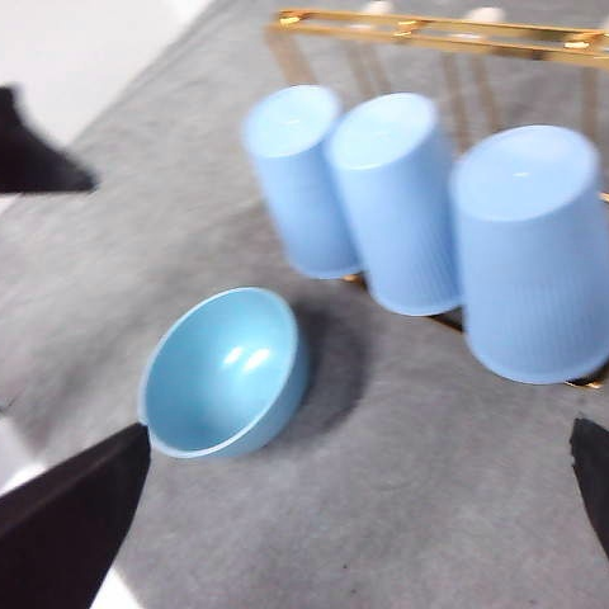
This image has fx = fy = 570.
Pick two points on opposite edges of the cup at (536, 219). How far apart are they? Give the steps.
Real size ≈ 12.4 cm
Opposite edges: (527, 126), (552, 382)
Size in the image = √((552 - 527)² + (382 - 126)²) = 257 px
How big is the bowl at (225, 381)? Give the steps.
Real size ≈ 11.9 cm
Opposite edges: (141, 419), (302, 338)
Size in the image = √((302 - 141)² + (419 - 338)²) = 180 px
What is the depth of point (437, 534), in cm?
31.4
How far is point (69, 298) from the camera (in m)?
0.599
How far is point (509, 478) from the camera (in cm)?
31.3
